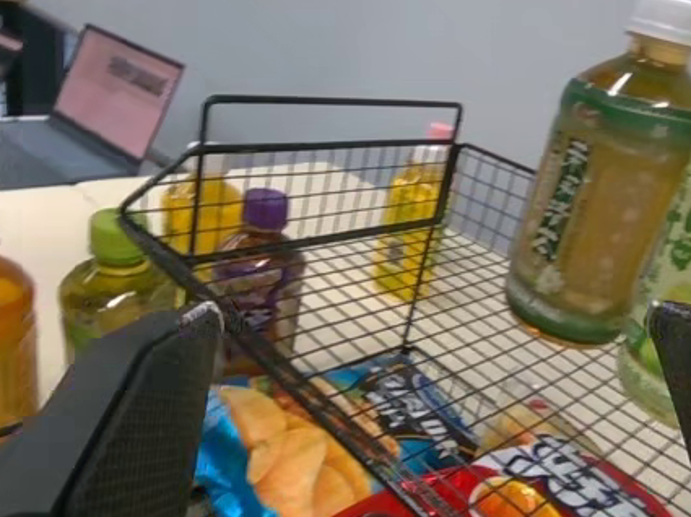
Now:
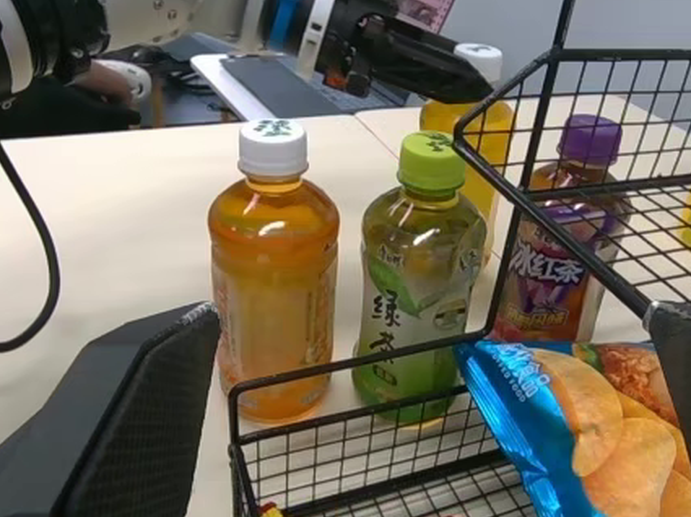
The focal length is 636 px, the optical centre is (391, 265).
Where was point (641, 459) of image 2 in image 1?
[299, 460]
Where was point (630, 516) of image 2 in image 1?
[290, 506]
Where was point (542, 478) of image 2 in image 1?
[227, 493]
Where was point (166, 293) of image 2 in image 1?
out of view
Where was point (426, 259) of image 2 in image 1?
[119, 319]
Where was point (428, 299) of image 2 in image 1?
hidden
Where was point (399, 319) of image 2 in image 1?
hidden
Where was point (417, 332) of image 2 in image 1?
hidden
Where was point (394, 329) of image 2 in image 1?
hidden
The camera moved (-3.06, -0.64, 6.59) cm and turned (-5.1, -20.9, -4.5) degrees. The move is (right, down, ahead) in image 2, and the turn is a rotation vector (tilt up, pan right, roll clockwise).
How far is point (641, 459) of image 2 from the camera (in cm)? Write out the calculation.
In image 1: (299, 460)
Lens distortion: small
Without the rotation = (299, 460) rotated by (5.1, 20.9, 4.5) degrees = (520, 402)
Disparity in x = 520 - 641 = -121 px
Pixels from centre = 520 - 391 = 129 px
Depth = (focal length · move right - pixels from centre · move ahead) / disparity = (636 · (-3.06) - 129 · 6.59) / (-121) = (-1946.16 - 850.11) / (-121) = -2796.27 / (-121) = 23.1 cm
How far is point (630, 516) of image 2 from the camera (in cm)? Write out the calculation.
In image 1: (290, 506)
Lens distortion: small
Without the rotation = (290, 506) rotated by (5.1, 20.9, 4.5) degrees = (508, 444)
Disparity in x = 508 - 630 = -122 px
Pixels from centre = 508 - 391 = 117 px
Depth = (focal length · move right - pixels from centre · move ahead) / disparity = (636 · (-3.06) - 117 · 6.59) / (-122) = (-1946.16 - 771.03) / (-122) = -2717.19 / (-122) = 22.3 cm
